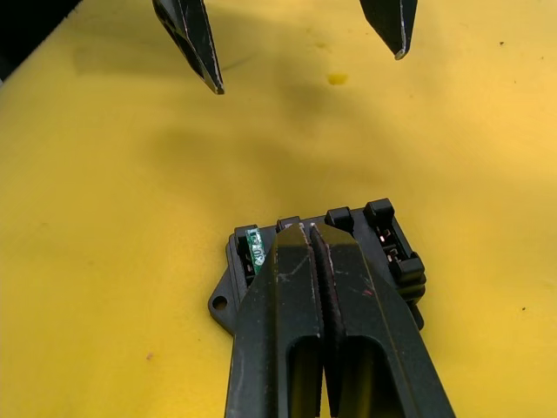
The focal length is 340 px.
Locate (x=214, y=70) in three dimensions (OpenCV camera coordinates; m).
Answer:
(-0.023, -0.048, 0.118)

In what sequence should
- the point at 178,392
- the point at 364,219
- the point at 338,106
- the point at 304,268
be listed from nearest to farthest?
the point at 304,268
the point at 178,392
the point at 364,219
the point at 338,106

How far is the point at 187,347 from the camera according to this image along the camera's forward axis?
0.113 meters

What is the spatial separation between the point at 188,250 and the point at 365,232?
2.68 inches

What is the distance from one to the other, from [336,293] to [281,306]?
0.036 feet

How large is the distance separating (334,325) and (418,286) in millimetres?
67

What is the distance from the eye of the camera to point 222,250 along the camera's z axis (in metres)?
0.132

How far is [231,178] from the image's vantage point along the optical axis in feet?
0.489

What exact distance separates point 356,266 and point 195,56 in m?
0.091

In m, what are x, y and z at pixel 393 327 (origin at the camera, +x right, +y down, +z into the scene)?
(0.021, 0.022, 0.061)

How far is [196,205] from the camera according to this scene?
5.57 inches

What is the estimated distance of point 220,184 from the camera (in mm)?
147

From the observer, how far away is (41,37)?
21.2 centimetres

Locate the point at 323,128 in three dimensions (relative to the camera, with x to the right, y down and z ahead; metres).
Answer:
(0.022, -0.039, 0.170)

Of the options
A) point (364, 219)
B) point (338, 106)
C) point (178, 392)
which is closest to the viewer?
point (178, 392)

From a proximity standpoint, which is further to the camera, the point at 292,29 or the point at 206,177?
the point at 292,29

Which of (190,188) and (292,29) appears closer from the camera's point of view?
(190,188)

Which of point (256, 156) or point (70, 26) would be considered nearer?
point (256, 156)

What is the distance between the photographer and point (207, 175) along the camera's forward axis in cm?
14.9

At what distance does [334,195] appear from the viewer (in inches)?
5.83

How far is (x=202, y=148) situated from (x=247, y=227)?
5.2 cm

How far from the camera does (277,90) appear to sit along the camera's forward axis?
18.4 centimetres
